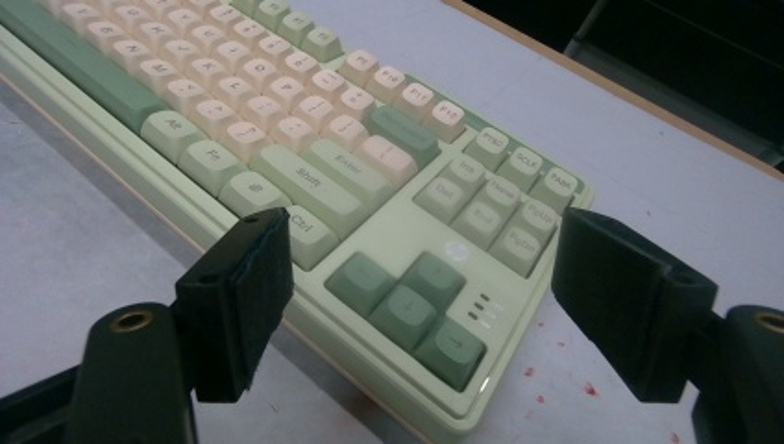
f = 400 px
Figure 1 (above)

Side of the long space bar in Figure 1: left.
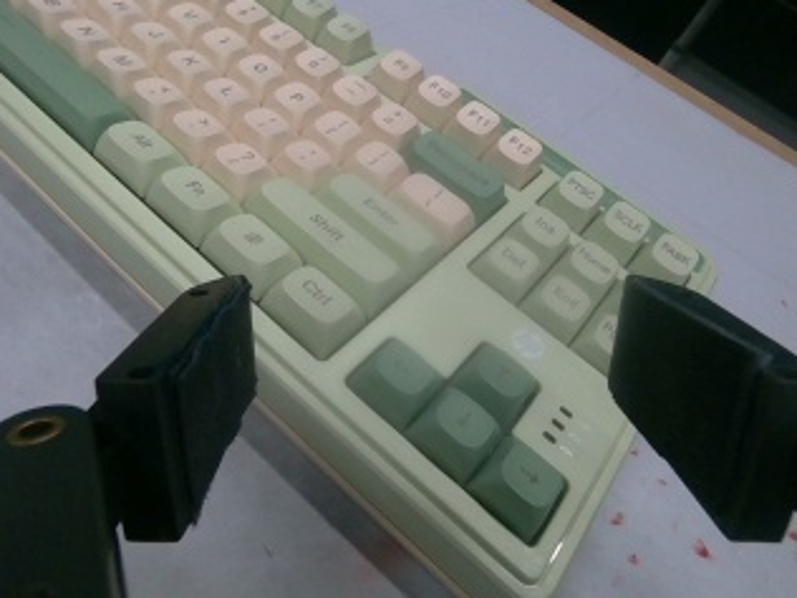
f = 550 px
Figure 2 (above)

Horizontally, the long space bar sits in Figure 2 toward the left.
